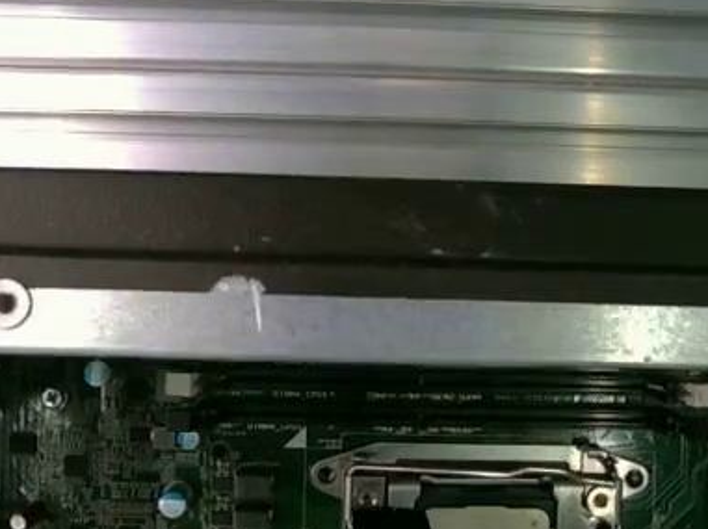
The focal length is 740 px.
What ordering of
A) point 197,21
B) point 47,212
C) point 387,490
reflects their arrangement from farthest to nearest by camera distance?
point 197,21
point 387,490
point 47,212

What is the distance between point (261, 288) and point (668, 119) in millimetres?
228

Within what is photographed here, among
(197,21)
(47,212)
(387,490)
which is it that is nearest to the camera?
(47,212)

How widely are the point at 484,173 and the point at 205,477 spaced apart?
5.36 inches

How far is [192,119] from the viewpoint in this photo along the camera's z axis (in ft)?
0.826

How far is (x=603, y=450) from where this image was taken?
0.224m

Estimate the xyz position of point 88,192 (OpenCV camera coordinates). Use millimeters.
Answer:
(-26, -7, 71)

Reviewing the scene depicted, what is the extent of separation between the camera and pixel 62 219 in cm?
7.1

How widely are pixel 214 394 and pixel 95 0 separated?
0.138m

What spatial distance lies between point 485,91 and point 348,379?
0.112m

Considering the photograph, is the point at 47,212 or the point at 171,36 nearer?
the point at 47,212

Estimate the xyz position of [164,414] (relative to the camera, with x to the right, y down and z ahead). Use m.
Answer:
(-0.057, 0.045, 0.221)

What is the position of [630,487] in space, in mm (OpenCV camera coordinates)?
(85, 68, 226)

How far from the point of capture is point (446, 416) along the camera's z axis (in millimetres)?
223

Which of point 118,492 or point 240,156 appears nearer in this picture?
point 118,492

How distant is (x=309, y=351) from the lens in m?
0.074

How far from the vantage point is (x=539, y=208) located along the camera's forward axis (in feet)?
0.238

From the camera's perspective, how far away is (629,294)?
2.92 inches

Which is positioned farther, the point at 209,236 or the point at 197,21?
the point at 197,21

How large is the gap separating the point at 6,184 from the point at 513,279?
0.051 meters

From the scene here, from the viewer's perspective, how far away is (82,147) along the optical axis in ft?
0.817

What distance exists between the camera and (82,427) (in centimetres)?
22.0
